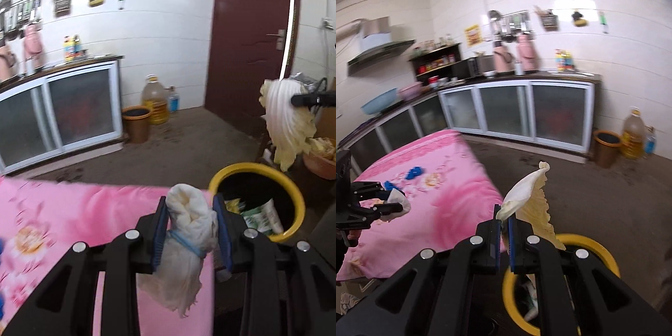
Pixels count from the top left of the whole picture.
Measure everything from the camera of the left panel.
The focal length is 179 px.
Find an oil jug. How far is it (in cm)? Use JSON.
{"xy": [155, 103], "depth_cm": 166.2}
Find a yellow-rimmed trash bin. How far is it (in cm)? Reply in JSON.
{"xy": [295, 197], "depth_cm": 43.2}
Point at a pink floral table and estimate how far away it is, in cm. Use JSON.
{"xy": [60, 214], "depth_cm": 26.8}
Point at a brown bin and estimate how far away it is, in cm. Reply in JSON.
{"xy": [136, 124], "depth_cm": 134.2}
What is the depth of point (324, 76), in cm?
90.4
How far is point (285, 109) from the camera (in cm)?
21.4
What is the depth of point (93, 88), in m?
0.993
